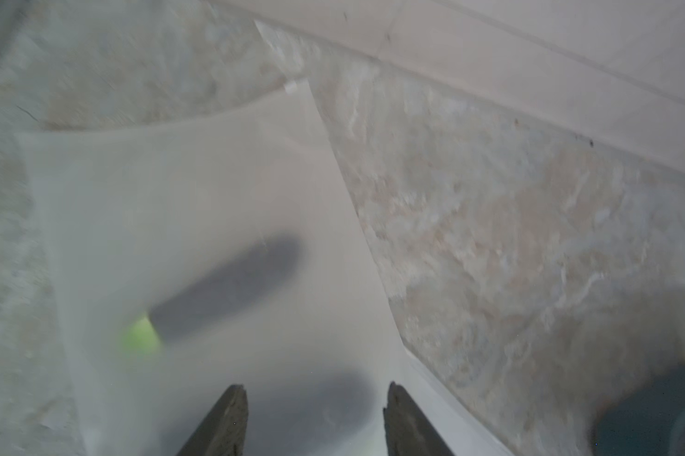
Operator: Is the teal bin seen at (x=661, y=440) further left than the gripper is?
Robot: No
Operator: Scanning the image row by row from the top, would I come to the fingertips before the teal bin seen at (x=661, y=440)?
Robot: Yes
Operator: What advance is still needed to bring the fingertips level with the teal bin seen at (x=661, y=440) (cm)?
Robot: 9.4
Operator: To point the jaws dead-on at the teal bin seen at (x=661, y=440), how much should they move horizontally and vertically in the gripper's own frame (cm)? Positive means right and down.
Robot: 29.5, 18.9
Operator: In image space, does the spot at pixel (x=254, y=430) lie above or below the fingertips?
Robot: Below
